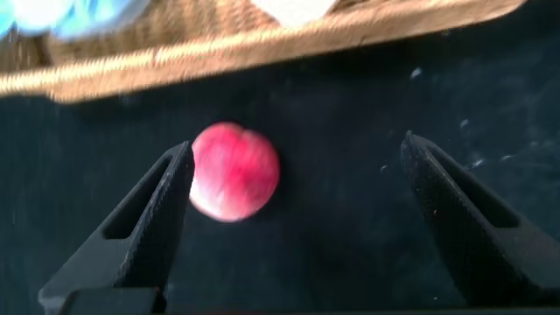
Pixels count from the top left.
Operator: What depth does the camera see the peach at 234,171 at?
A: 483mm B: 292mm C: 800mm D: 177mm
Robot: D
Operator: What's the camera depth reading for point 503,96?
A: 52mm B: 109mm C: 227mm
Robot: C
Operator: depth of point 453,25
A: 880mm B: 217mm C: 437mm
Robot: B
Operator: How far away from the viewer does point 366,47 sit?
A: 227mm B: 755mm C: 414mm
Robot: A
Operator: Between point 42,174 and the peach at 234,171, what's the distance?
A: 195mm B: 326mm
Robot: A
Operator: Looking at this photo, what's the depth of point 42,174?
A: 428mm B: 145mm C: 249mm D: 737mm
Robot: C
Operator: i need the depth for point 157,135
A: 525mm B: 242mm
Robot: B
